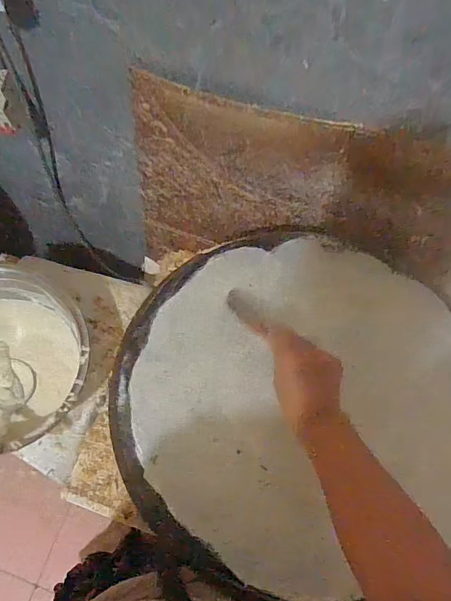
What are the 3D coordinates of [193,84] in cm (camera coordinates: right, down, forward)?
(-5.8, -30.0, 66.4)

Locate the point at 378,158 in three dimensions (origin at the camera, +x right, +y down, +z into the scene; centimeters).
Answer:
(21.2, -19.1, 68.3)

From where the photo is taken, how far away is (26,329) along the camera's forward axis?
0.808m

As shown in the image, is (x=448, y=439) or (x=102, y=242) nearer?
(x=448, y=439)

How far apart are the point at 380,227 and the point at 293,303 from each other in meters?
0.242

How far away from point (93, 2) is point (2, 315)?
1.834 feet

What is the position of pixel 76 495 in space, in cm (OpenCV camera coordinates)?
(-30.7, 39.9, 70.4)

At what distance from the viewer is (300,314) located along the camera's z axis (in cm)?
62.9

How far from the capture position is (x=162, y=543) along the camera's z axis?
0.451m

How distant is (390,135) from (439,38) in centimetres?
11.4

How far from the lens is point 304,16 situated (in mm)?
565

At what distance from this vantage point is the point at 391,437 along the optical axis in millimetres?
575

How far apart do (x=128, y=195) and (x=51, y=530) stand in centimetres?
109.7

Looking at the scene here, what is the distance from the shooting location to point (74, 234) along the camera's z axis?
1.055 meters

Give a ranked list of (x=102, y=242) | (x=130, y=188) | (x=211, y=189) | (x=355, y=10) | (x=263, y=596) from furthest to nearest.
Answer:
(x=102, y=242) > (x=130, y=188) > (x=211, y=189) > (x=355, y=10) > (x=263, y=596)

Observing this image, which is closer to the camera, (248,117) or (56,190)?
(248,117)

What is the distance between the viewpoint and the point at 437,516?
52.5cm

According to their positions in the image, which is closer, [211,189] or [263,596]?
[263,596]

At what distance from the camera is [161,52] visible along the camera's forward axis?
2.109ft

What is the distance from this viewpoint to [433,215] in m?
0.737

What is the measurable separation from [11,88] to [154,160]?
267mm

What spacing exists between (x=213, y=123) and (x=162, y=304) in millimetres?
296

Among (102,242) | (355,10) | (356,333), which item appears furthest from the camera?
(102,242)
